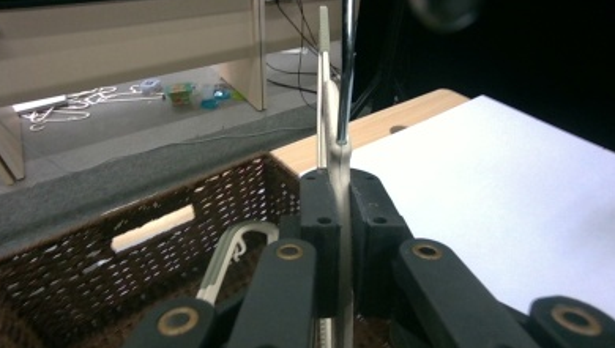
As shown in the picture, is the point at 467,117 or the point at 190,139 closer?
the point at 467,117

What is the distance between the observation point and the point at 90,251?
296mm

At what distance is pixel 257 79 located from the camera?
5.609ft

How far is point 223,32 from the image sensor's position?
147.3 cm

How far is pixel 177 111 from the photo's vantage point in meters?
1.795

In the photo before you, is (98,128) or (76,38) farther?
(98,128)

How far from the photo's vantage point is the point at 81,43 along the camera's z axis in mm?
1236

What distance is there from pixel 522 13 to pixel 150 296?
4.041 feet

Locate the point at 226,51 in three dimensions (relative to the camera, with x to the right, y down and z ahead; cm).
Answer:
(-36.4, -55.2, 153.2)

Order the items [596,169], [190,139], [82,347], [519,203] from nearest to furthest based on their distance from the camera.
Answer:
1. [82,347]
2. [519,203]
3. [596,169]
4. [190,139]

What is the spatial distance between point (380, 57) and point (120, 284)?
1407 millimetres

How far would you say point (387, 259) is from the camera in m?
0.078

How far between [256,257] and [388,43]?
1.289 m

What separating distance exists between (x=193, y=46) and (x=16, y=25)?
1.888 feet

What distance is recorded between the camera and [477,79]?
4.002ft

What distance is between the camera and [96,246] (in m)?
0.297

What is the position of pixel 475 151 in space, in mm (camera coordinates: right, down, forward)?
(290, -38, 588)

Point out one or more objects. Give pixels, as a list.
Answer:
- hanger [327, 103]
